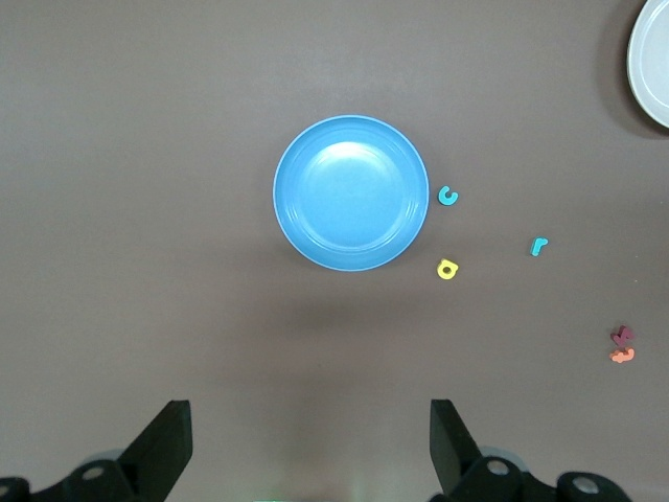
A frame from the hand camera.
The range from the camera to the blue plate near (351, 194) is 21 in.
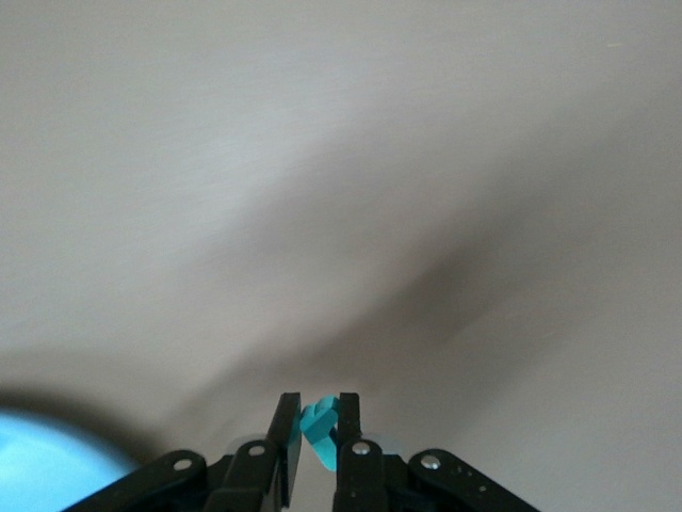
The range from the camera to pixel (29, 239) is 7 in.
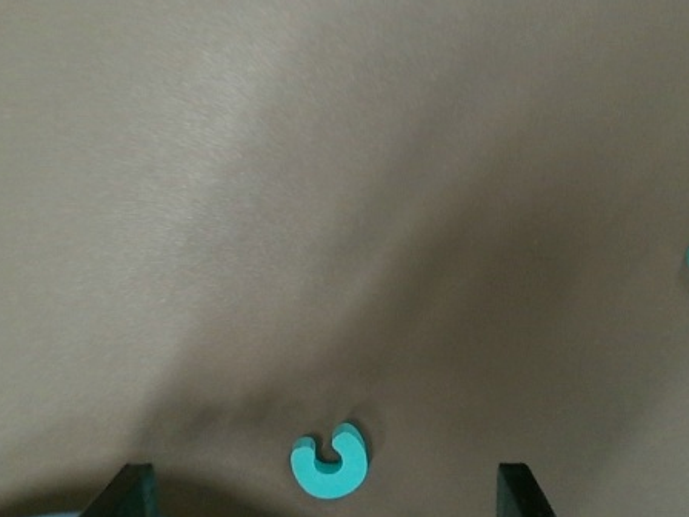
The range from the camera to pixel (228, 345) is 8 in.
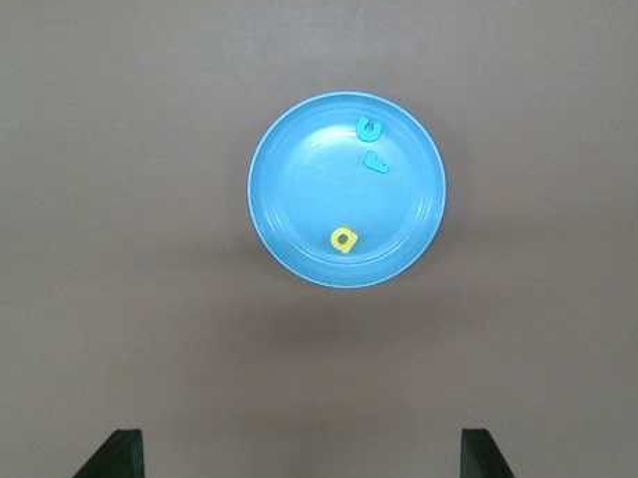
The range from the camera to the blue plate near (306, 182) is 22 in.
